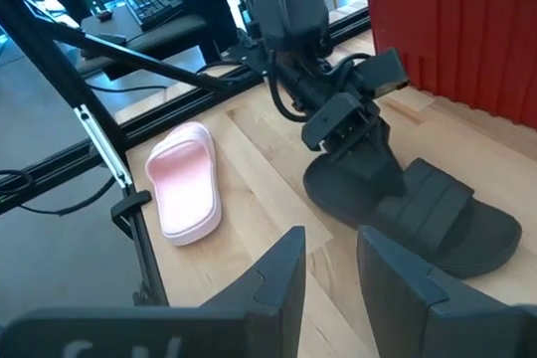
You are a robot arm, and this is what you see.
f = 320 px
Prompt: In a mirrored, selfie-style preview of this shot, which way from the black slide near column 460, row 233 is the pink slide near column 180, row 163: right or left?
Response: Right.

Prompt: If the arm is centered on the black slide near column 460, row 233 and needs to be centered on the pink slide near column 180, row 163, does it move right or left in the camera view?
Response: Left.

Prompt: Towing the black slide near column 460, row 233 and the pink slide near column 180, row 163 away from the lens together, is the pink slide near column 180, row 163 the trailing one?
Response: No.

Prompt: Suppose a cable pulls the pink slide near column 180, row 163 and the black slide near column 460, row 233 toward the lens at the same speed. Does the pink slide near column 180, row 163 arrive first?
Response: No.

